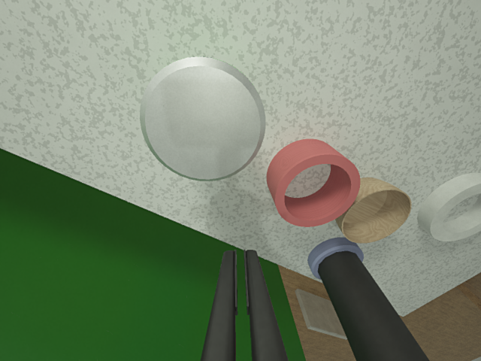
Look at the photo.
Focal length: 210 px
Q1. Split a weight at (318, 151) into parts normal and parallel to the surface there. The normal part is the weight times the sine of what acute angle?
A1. Roughly 1°

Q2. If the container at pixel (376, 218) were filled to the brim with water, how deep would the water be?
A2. Roughly 3.6 cm

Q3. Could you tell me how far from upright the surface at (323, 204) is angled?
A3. Roughly 0°

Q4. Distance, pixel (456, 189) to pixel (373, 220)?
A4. Roughly 11.3 cm

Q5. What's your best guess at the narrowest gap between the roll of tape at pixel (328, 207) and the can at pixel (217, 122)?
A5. Roughly 6.3 cm

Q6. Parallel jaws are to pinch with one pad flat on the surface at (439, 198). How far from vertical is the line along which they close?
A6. Roughly 90°

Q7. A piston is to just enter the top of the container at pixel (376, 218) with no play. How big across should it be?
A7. Roughly 8.9 cm

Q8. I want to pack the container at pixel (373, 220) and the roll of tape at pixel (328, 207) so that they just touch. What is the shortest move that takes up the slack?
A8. Roughly 1.1 cm

